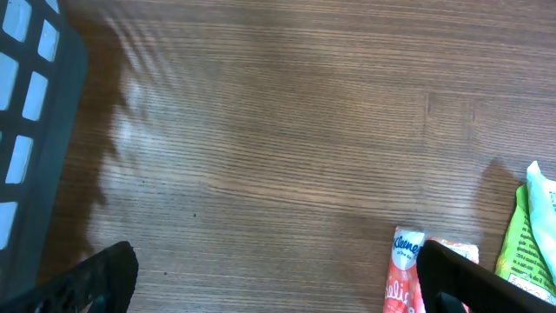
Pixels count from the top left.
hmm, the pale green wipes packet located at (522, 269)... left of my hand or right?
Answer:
right
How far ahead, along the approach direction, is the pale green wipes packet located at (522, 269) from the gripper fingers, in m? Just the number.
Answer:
0.067
